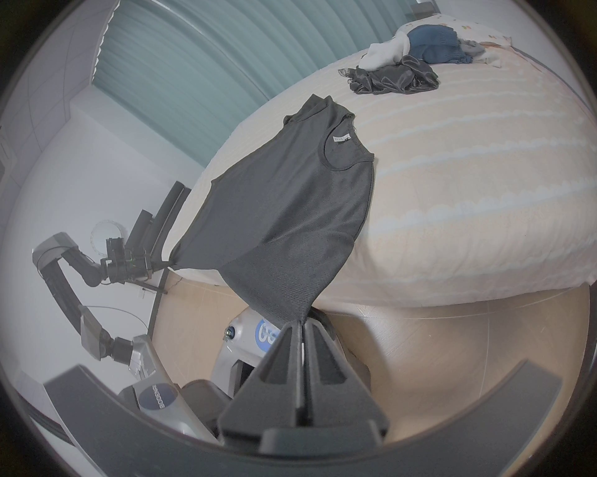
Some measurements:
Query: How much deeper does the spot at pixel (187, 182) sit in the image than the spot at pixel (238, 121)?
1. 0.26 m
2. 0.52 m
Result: 2
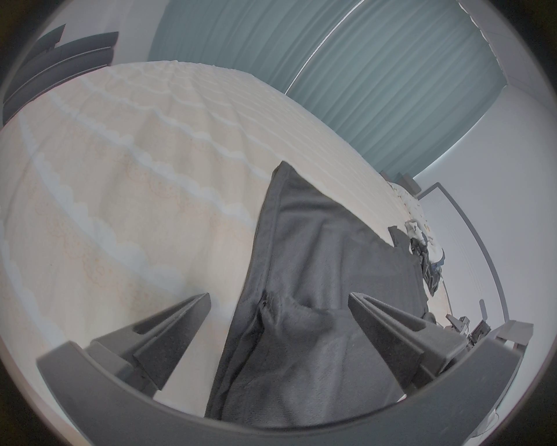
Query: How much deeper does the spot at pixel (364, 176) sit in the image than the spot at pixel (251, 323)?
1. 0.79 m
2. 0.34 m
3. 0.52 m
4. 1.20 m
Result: 3
